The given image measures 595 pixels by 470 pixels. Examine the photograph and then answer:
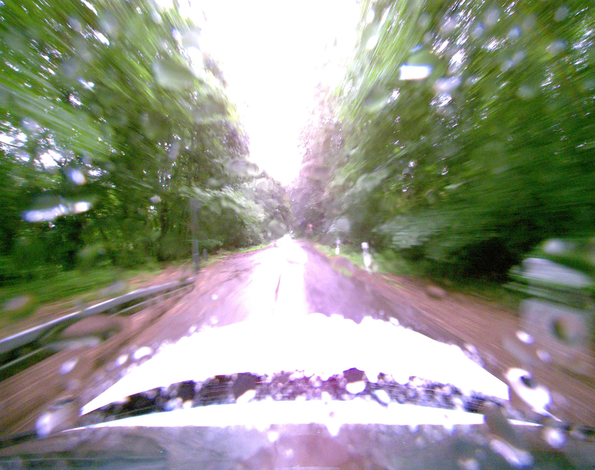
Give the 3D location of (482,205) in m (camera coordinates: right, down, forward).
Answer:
(4.37, -0.67, 5.39)

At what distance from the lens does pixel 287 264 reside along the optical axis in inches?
463

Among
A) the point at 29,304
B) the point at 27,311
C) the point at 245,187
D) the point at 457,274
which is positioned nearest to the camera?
the point at 27,311

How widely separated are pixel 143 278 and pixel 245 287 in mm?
4925

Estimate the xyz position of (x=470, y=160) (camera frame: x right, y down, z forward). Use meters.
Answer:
(3.27, -1.41, 4.32)

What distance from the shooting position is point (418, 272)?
7.76 meters

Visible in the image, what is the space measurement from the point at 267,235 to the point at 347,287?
48.7 metres

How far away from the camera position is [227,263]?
43.4ft

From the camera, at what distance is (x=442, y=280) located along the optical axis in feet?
22.1

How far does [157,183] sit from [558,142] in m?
16.8

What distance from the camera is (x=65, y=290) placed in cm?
632

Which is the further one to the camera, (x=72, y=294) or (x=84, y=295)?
(x=72, y=294)

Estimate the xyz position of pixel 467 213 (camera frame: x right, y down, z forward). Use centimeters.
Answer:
(413, -50, 555)

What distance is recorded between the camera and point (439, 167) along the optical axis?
6.73m

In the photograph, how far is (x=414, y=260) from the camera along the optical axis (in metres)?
10.4

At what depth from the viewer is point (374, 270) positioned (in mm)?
8290

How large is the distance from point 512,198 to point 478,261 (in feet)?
10.9

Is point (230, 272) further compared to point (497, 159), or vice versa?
point (230, 272)

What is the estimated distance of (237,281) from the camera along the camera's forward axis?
24.9 feet

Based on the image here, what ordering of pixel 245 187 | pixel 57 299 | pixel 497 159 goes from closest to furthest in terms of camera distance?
pixel 497 159 → pixel 57 299 → pixel 245 187

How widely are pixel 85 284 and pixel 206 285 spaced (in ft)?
11.6

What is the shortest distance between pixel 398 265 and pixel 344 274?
2.95 m
